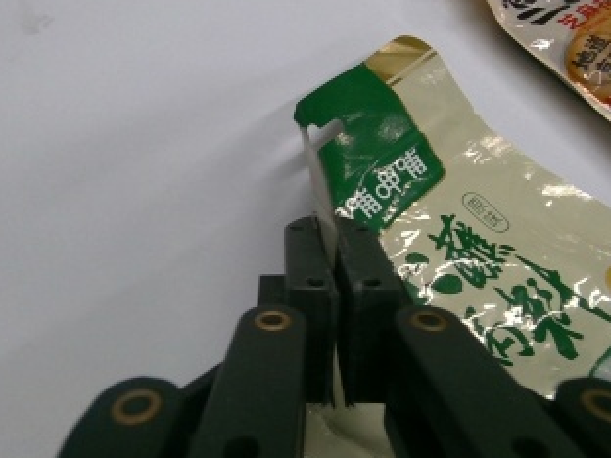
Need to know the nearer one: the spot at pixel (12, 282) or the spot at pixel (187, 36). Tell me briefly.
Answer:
Closer: the spot at pixel (12, 282)
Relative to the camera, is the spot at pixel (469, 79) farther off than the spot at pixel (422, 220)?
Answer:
Yes.
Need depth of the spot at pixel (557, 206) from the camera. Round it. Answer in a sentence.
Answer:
That's 6 in.
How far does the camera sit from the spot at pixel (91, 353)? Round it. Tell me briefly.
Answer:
Looks like 4 in.
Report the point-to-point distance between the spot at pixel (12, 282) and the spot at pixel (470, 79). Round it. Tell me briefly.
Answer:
About 7 in.
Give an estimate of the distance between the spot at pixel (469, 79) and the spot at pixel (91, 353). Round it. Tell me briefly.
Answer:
About 7 in, straight-line.
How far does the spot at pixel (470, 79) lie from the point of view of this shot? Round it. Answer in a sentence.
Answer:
It's roughly 7 in from the lens.
